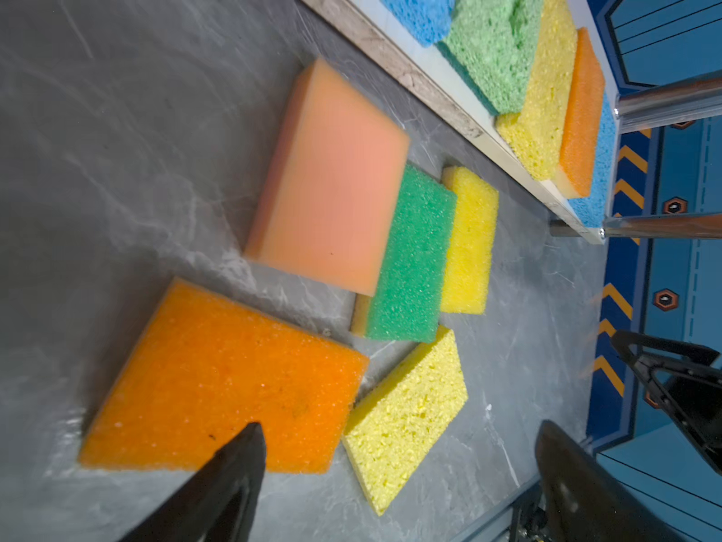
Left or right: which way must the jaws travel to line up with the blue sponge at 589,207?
right

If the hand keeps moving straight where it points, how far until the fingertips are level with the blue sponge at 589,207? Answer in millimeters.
Approx. 238 millimeters.

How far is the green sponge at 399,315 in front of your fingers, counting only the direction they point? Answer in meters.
Looks like 0.12 meters.

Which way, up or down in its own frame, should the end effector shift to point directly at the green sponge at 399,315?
It's down in the gripper's frame.

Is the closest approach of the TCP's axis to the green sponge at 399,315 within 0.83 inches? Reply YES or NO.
NO

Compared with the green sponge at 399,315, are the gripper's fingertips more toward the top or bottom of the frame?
The gripper's fingertips are nearer the bottom of the frame than the green sponge at 399,315.

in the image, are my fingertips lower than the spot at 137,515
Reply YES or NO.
NO.

